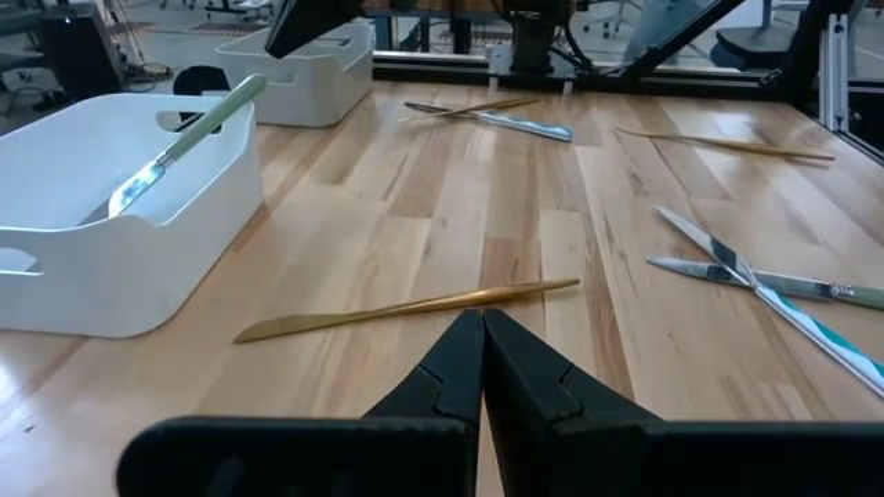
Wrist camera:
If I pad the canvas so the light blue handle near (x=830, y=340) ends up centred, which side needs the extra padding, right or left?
Right
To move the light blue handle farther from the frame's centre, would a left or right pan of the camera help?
Left
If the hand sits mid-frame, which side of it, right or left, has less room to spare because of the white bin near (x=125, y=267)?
Left
